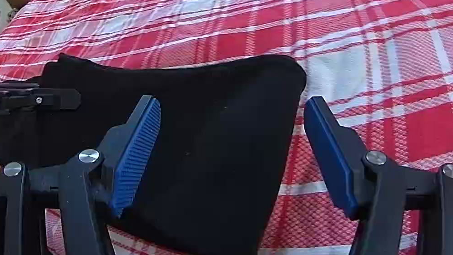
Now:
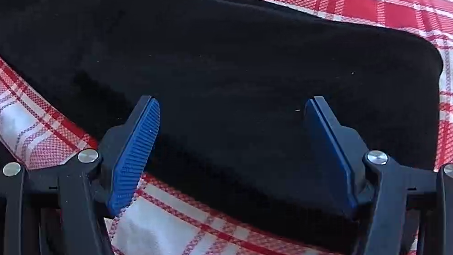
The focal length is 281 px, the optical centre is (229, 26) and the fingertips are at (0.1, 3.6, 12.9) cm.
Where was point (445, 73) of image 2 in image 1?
[306, 83]
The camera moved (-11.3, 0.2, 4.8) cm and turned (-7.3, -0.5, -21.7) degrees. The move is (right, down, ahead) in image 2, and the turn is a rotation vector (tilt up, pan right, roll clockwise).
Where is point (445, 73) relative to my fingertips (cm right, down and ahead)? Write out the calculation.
Same point in image 1: (306, 83)
Lens distortion: too large to triangulate
Estimated depth ≈ 15.5 cm
Right of the camera ≈ 15.4 cm
Down from the camera ≈ 3.3 cm
Offset = (right, down, depth) − fingertips = (15.4, 3.3, 15.5) − (0.1, 3.6, 12.9) = (15.3, -0.3, 2.6) cm
Is that point where the fingertips would close? no
